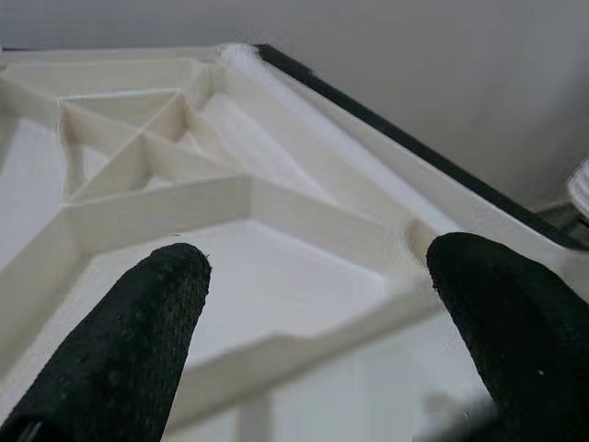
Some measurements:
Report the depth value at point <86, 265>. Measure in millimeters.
Approx. 195 millimeters
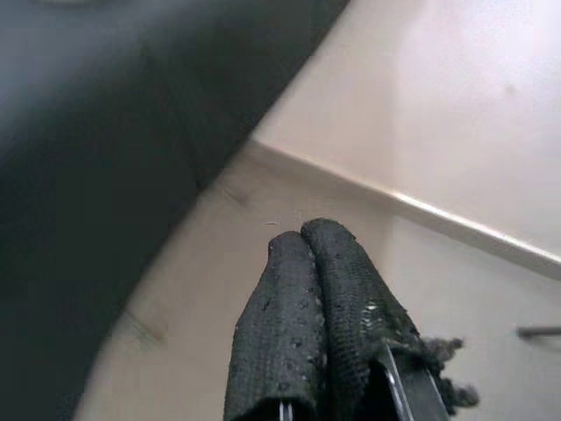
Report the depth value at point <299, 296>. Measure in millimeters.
Approx. 65 millimeters
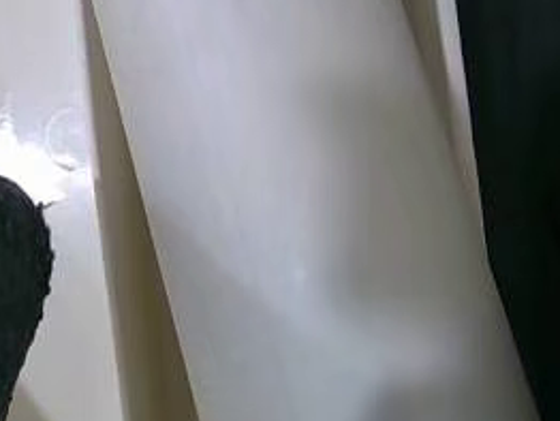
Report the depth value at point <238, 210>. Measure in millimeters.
Approx. 101 millimeters
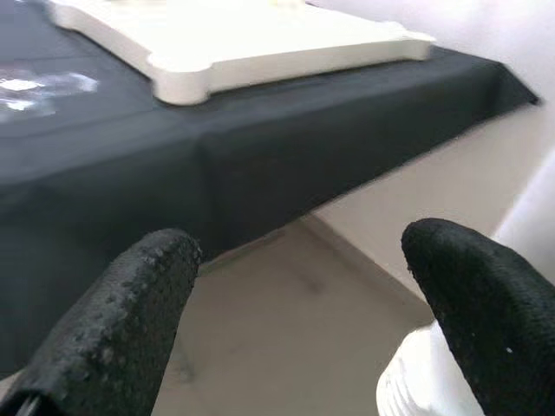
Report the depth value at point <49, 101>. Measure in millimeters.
Approx. 295 millimeters
